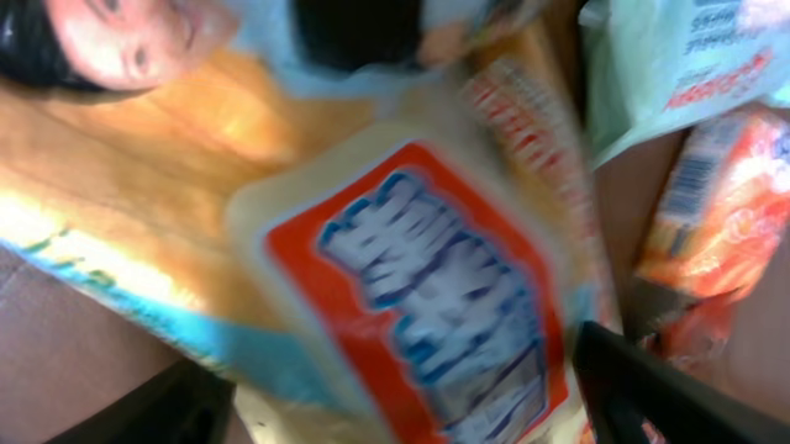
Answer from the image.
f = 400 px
**What would the barcode measure tip to tip?**
0.024m

**Give me the range from the camera to the barcode.**
0.162m

